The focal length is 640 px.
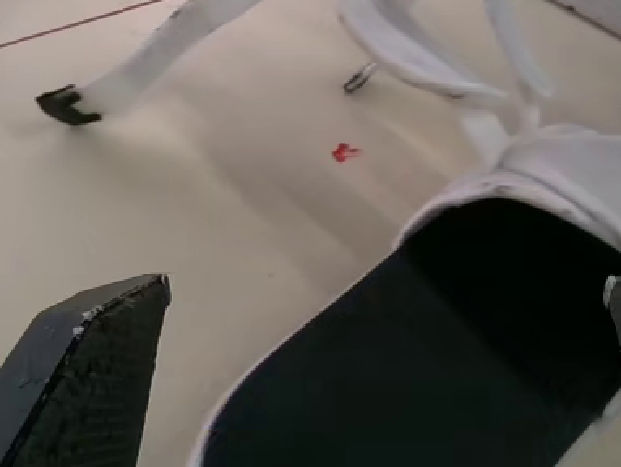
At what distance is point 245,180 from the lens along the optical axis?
234mm

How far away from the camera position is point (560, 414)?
0.530ft

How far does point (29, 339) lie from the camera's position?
7.2cm

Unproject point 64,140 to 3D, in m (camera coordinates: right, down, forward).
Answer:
(-0.087, -0.033, 0.230)

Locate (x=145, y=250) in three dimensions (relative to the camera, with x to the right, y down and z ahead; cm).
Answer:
(-5.3, 0.6, 20.6)

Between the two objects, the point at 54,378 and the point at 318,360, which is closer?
the point at 54,378

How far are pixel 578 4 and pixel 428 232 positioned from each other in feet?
0.800

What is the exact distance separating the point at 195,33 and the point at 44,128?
0.214 ft

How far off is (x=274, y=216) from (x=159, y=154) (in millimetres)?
49

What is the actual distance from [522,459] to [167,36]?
17.2 cm

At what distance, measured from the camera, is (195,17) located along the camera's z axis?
21.5 centimetres

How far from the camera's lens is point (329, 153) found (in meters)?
0.252

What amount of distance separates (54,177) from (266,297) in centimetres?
8.5

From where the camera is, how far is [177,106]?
25.2 centimetres

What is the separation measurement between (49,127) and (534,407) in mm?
187

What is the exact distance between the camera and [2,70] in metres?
0.248

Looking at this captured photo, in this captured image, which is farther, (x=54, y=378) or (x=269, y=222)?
(x=269, y=222)

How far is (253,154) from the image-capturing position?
244 mm

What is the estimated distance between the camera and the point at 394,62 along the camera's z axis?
20.7 centimetres

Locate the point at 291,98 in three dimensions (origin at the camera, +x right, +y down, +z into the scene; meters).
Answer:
(-0.008, -0.056, 0.269)

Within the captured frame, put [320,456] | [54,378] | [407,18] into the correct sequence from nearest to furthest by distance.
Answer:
[54,378], [320,456], [407,18]

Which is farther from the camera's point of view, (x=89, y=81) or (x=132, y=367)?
(x=89, y=81)

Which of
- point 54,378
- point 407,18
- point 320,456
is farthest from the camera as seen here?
point 407,18
